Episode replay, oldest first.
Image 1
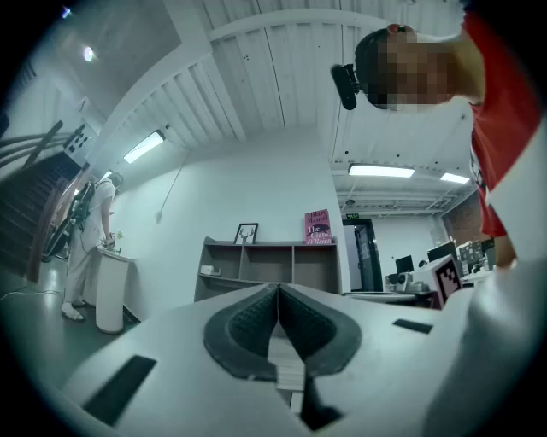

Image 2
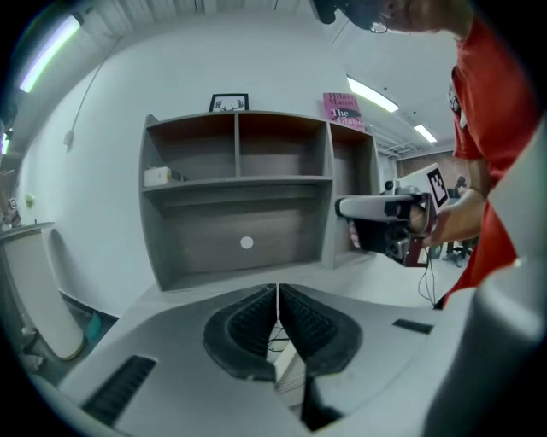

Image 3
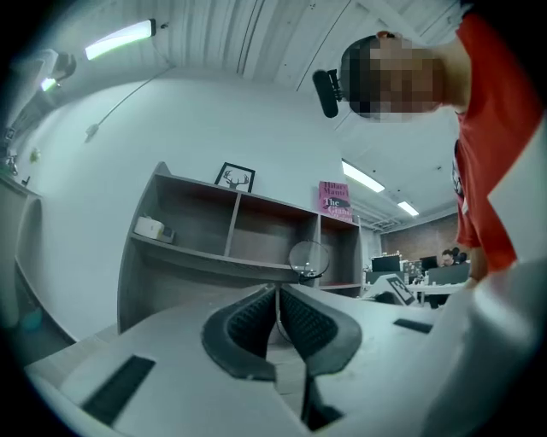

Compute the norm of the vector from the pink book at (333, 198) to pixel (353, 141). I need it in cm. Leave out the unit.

168

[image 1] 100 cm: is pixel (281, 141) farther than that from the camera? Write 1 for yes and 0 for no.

1

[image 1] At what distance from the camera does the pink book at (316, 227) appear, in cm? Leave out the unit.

80

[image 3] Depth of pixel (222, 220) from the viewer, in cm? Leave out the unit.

48

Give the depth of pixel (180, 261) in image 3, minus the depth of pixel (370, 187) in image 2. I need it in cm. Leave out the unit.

-11

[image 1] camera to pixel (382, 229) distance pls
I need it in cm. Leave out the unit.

287

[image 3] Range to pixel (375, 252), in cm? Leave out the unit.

337

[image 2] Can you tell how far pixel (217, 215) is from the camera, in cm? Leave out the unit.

45

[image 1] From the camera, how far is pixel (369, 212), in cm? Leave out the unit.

290

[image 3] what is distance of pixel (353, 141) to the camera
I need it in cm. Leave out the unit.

158

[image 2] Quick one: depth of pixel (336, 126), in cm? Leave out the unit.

39

